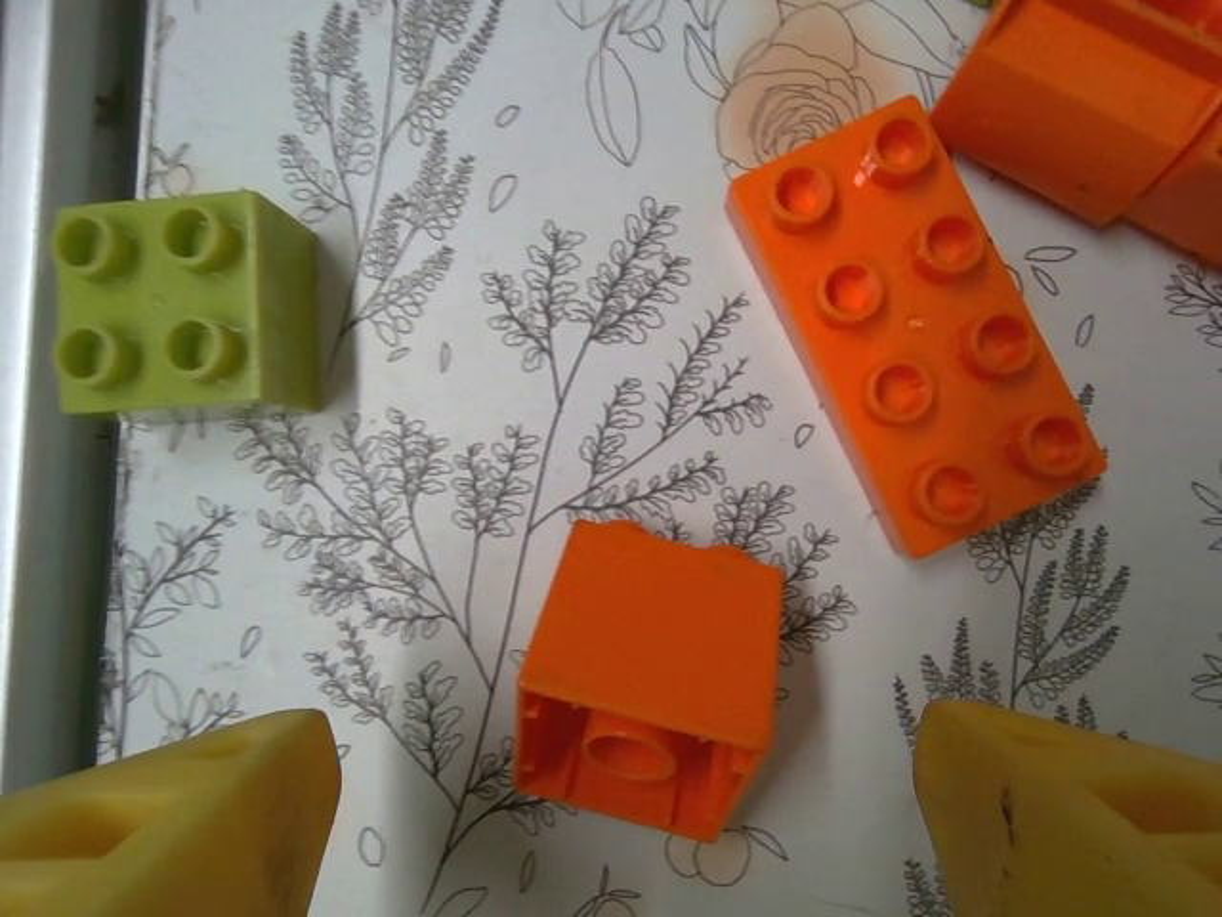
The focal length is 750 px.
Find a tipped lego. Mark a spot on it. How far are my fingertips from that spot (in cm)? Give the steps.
Where the fingertips would meet: at (626, 742), depth ≈ 9.3 cm
Tipped lego: at (650, 669), depth ≈ 9.5 cm
Ahead = object depth - fingertip depth = 9.5 - 9.3 = 0.2 cm
Right of the fingertips ≈ 0.3 cm
Down from the fingertips ≈ -0.9 cm
Straight-line distance = sqrt(ahead^2 + right^2 + down^2) = sqrt(0.2^2 + 0.3^2 + (-0.9)^2) = 1.0 cm
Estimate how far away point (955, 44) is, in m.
0.12
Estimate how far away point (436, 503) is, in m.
0.12
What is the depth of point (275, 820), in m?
0.08
